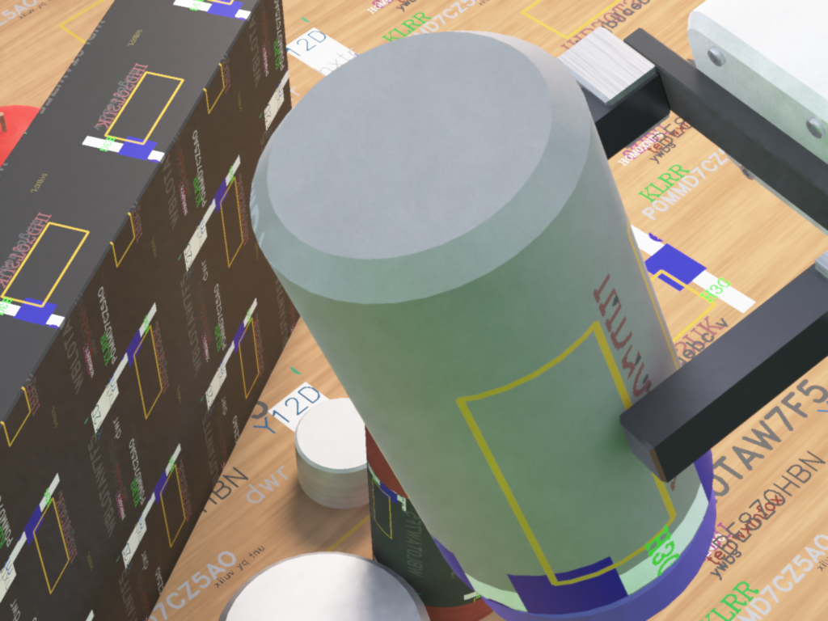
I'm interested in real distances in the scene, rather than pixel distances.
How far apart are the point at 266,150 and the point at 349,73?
0.023 metres

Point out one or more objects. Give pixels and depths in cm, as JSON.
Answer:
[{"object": "jar", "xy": [487, 318], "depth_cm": 37.3}]

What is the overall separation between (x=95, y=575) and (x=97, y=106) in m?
0.174

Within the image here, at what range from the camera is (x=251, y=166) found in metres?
0.798

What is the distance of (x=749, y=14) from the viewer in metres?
0.442

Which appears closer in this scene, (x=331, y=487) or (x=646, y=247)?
(x=331, y=487)

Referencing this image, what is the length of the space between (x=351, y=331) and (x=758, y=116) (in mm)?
123

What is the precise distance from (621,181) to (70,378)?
38.3 cm

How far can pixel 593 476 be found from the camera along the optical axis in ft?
1.376

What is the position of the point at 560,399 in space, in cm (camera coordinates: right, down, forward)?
(3.0, 1.8, 39.8)

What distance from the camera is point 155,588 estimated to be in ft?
2.624

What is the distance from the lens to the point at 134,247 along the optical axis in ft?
2.280

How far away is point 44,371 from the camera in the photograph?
64.3 centimetres

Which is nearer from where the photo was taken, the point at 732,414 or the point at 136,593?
the point at 732,414

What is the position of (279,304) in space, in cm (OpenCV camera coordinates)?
(-6.0, -0.3, 87.6)

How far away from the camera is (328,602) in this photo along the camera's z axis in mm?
763

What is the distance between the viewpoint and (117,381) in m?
0.708
